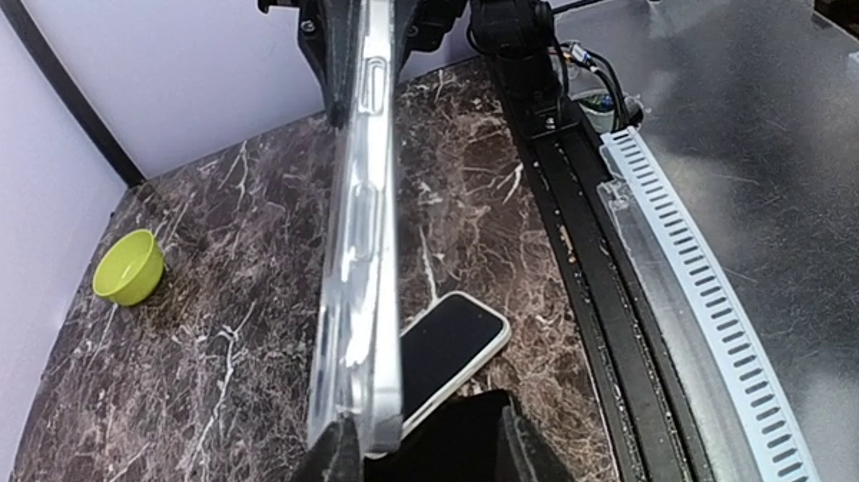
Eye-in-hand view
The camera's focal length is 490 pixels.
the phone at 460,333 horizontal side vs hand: right
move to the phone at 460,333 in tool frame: right by 30 mm; down by 175 mm; forward by 229 mm
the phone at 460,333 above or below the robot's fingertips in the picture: above
